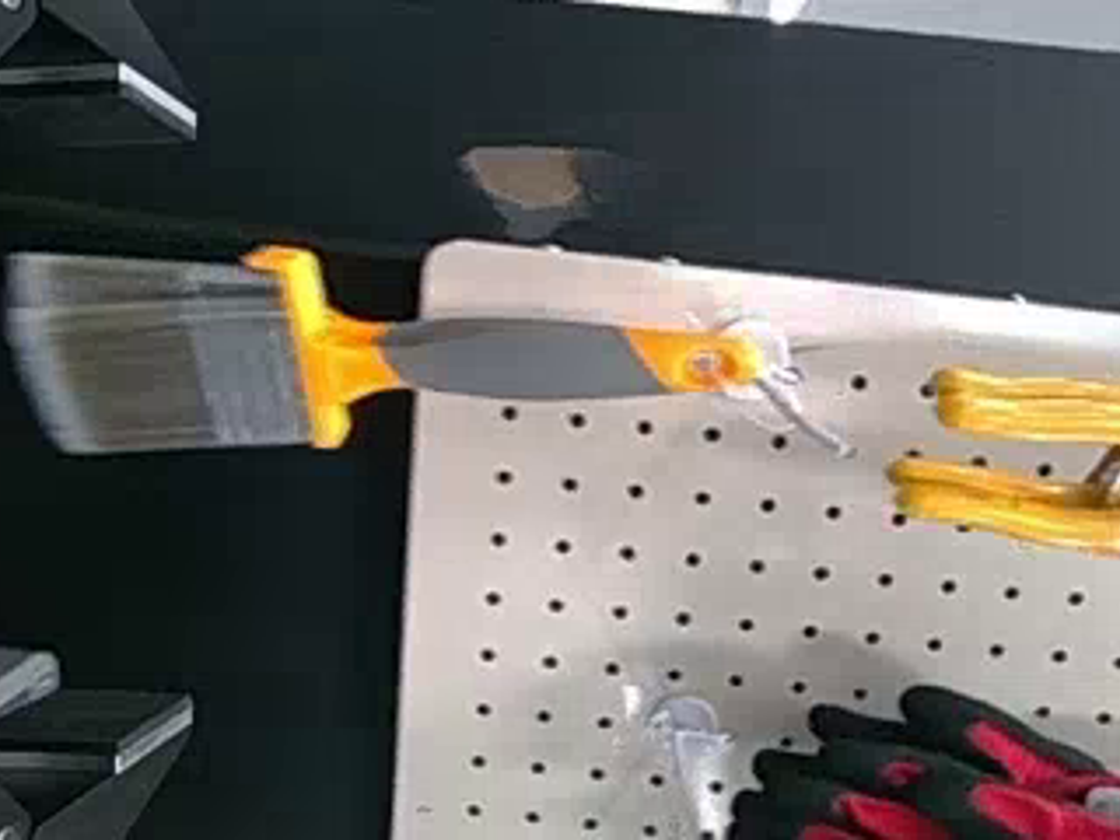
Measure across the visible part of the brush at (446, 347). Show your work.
Actual span ≈ 21.5 cm
Endpoints: (19, 354), (754, 343)
Span in pixels = sqrt((754 - 19)^2 + (354 - 343)^2) = 735 px
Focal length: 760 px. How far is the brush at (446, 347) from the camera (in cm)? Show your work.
Distance = focal length * actual span / span in pixels = 760 * 21.5 / 735 = 22.2 cm
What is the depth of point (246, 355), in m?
0.218
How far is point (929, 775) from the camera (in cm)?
26.3
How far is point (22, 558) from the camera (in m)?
0.402
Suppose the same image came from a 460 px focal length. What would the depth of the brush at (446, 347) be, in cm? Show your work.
Distance = focal length * actual span / span in pixels = 460 * 21.5 / 735 = 13.5 cm
